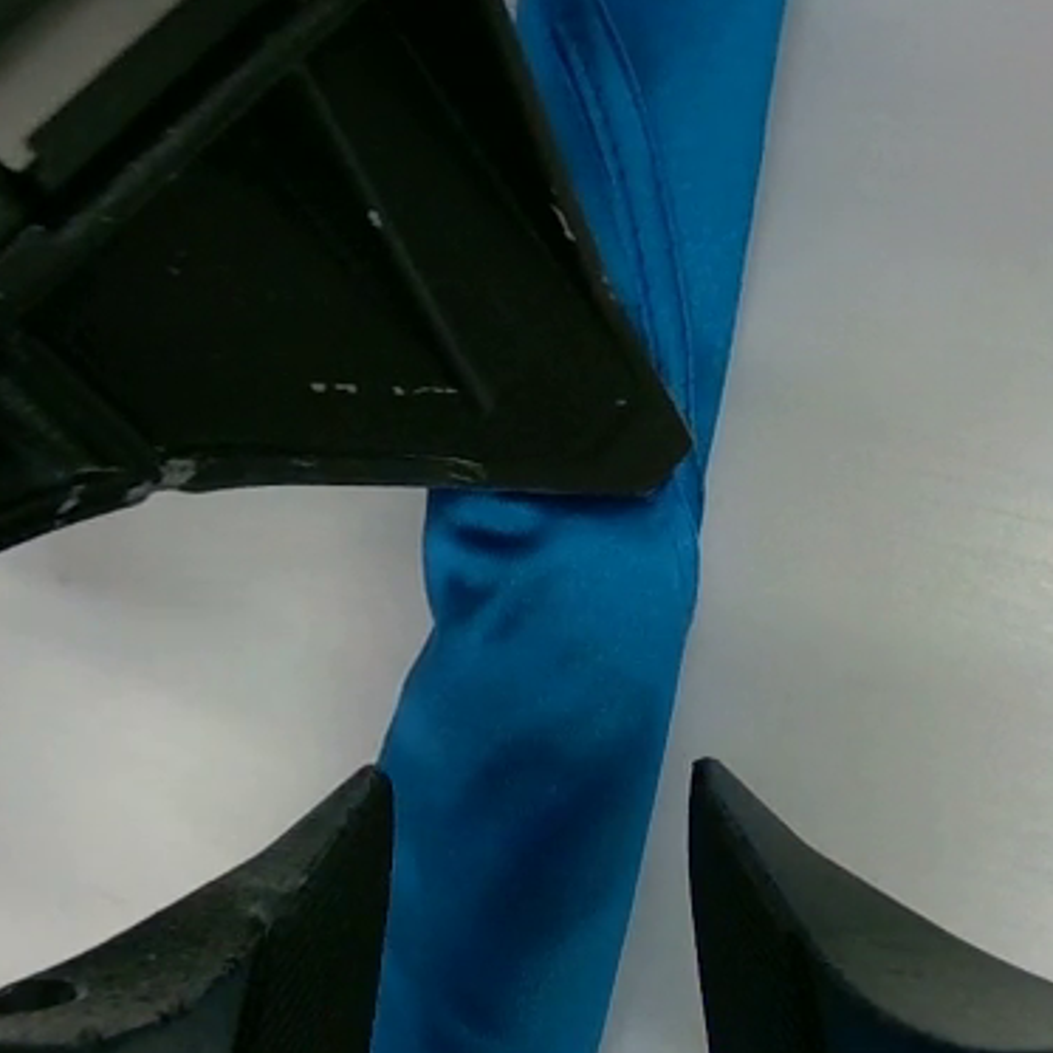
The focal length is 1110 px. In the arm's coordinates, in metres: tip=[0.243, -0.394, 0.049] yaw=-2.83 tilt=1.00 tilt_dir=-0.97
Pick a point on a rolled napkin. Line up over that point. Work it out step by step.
Rolled napkin: at (557, 645)
Going straight down, the gripper lands at: (582, 778)
Error right in the picture ~ -0.002 m
Error up in the picture ~ 0.020 m
Picture right, in the arm's axes = (cos(yaw), sin(yaw)) = (cos(-2.83), sin(-2.83)) = (-0.952, -0.307)
Picture up, in the arm's axes = (-sin(yaw), cos(yaw)) = (0.307, -0.952)
Move = error right * picture right + error up * picture up = -0.002 * (-0.952, -0.307) + 0.020 * (0.307, -0.952) = (0.008, -0.018) m
New position = tip + move = (0.243, -0.394) + (0.008, -0.018) = (0.251, -0.412) m
Distance to move = sqrt(0.008**2 + (-0.018)**2) = 0.01970 m
Already lined up (within 0.02 m)? 0.01970 < 0.02, so yes
